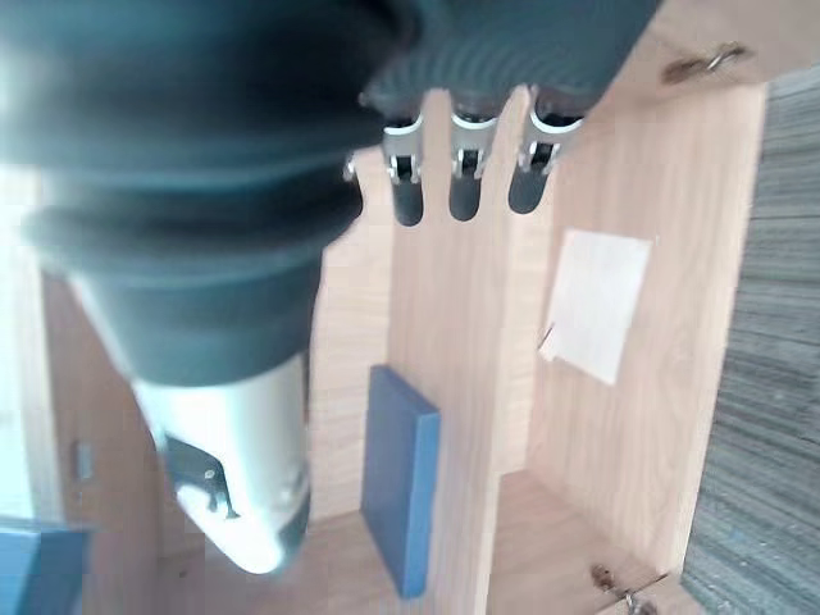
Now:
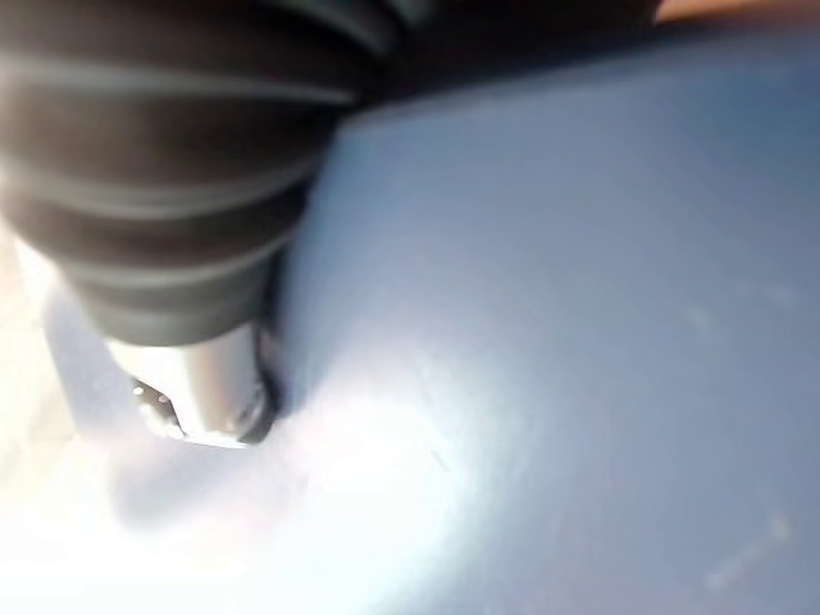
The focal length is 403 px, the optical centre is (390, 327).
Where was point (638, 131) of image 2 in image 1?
[180, 444]
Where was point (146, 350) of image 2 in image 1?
on the gripper
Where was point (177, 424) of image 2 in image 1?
on the gripper
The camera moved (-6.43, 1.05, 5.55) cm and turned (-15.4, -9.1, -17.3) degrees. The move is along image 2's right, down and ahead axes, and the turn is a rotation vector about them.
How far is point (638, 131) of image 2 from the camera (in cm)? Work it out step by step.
Match in image 1: (180, 444)
Lens distortion: small
Without the rotation = (180, 444) rotated by (15.4, 9.1, 17.3) degrees = (251, 278)
Parallax in x = 251 − 638 = -387 px
Pixels from centre = 251 − 390 = -139 px
Depth = (focal length × move right − pixels from centre × move ahead) / parallax = (403 × (-6.43) − (-139) × 5.55) / (-387) = (-2591.29 − (-771.45)) / (-387) = -1819.84 / (-387) = 4.7 cm
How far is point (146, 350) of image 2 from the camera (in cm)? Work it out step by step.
Match in image 1: it moves with the camera, so can't triangulate
Depth by eye ≈ 7.9 cm
